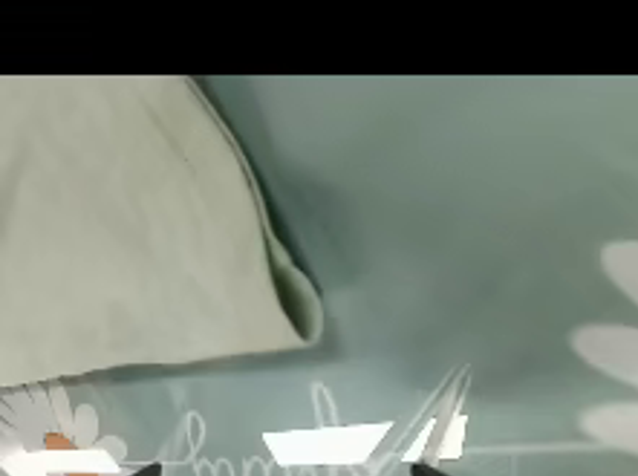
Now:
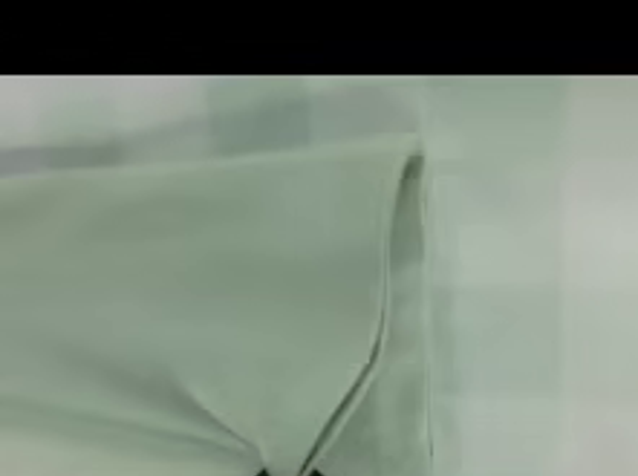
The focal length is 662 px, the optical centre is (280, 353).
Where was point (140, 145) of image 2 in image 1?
out of view
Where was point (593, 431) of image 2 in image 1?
out of view
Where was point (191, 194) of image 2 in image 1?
out of view
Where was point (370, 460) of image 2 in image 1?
out of view
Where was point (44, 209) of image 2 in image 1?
out of view
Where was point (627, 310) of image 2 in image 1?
out of view
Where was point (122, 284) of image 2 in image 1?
out of view
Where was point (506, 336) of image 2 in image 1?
out of view
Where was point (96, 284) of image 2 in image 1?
out of view
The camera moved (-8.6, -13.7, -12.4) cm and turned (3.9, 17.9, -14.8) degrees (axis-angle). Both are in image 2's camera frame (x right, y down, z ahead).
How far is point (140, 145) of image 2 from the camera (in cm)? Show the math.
In image 1: out of view, so can't triangulate
Depth by eye ≈ 28.4 cm
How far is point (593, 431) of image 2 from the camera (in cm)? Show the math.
In image 1: out of view, so can't triangulate
Depth by eye ≈ 23.5 cm
